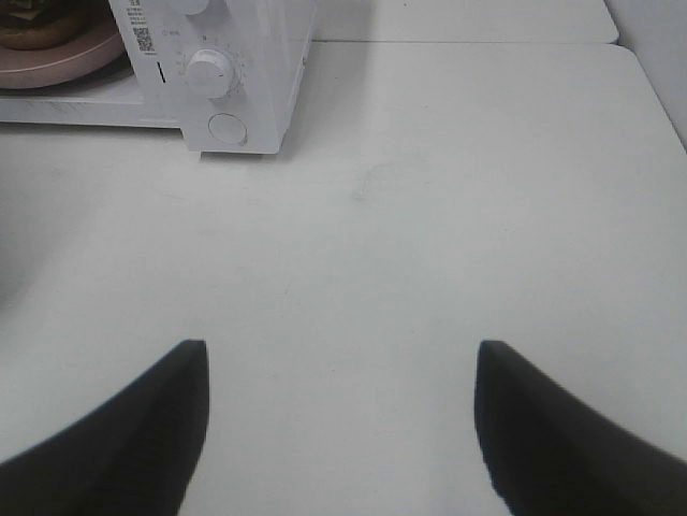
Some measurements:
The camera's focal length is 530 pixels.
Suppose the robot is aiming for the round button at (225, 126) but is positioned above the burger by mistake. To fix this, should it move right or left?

right

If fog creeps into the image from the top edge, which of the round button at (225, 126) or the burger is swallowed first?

the burger

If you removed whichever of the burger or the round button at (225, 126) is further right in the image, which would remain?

the burger

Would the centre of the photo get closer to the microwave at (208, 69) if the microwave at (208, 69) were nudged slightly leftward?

no

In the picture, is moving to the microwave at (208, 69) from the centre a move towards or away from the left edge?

towards

